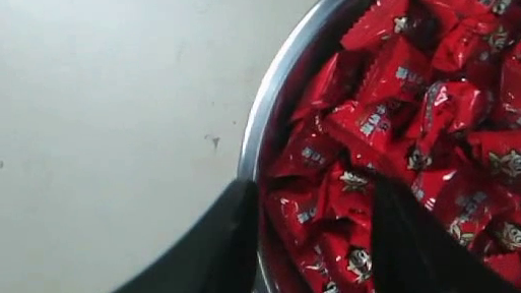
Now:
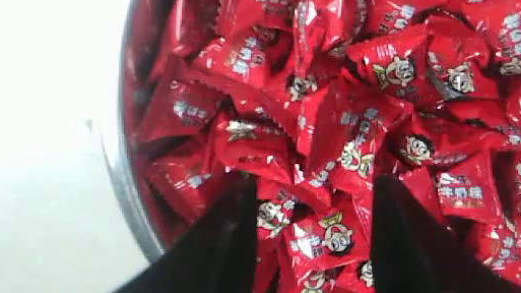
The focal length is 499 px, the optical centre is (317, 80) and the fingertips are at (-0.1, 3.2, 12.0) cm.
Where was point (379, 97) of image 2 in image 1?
[489, 183]
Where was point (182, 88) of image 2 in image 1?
[313, 136]
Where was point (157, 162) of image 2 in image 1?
[275, 193]
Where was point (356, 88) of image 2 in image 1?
[470, 170]
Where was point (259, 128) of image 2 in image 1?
[369, 184]
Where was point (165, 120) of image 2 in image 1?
[292, 161]
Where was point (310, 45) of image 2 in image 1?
[436, 124]
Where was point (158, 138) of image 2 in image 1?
[283, 176]
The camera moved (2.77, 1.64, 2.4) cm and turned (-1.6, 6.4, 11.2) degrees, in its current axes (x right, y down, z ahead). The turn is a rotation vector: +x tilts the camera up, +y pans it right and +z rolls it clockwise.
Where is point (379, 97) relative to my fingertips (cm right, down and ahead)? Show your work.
In image 1: (489, 183)
Lens distortion: small
With the camera's turn undone = (489, 183) rotated by (1.6, -6.4, -11.2) degrees = (443, 137)
Shift in x = 443 - 379 = 64 px
Pixels from centre = 443 - 317 = 126 px
Depth = (focal length * move right - pixels from centre * move ahead) / shift = (499 * 2.77 - 126 * 2.4) / 64 = (1382.23 - 302.4) / 64 = 1079.83 / 64 = 16.9 cm
Right of the camera = (x - centre x) * depth / focal length = (379 - 317) * 16.9 / 499 = 2.1 cm
Down from the camera = (y - centre y) * depth / focal length = (97 - 80) * 16.9 / 499 = 0.6 cm
From the fingertips = (right, down, depth) - fingertips = (2.1, 0.6, 16.9) - (-0.1, 3.2, 12.0) = (2.2, -2.6, 4.9) cm
Would closing now pinch that exact spot? no
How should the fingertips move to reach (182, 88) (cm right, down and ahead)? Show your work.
In image 1: (313, 136)
Lens distortion: small
With the camera's turn undone = (313, 136) rotated by (1.6, -6.4, -11.2) degrees = (267, 127)
Shift in x = 267 - 182 = 85 px
Pixels from centre = 267 - 317 = -50 px
Depth = (focal length * move right - pixels from centre * move ahead) / shift = (499 * 2.77 - (-50) * 2.4) / 85 = (1382.23 - (-120)) / 85 = 1502.23 / 85 = 17.7 cm
Right of the camera = (x - centre x) * depth / focal length = (182 - 317) * 17.7 / 499 = -4.8 cm
Down from the camera = (y - centre y) * depth / focal length = (88 - 80) * 17.7 / 499 = 0.3 cm
From the fingertips = (right, down, depth) - fingertips = (-4.8, 0.3, 17.7) - (-0.1, 3.2, 12.0) = (-4.7, -2.9, 5.7) cm
Would closing now pinch that exact spot? no
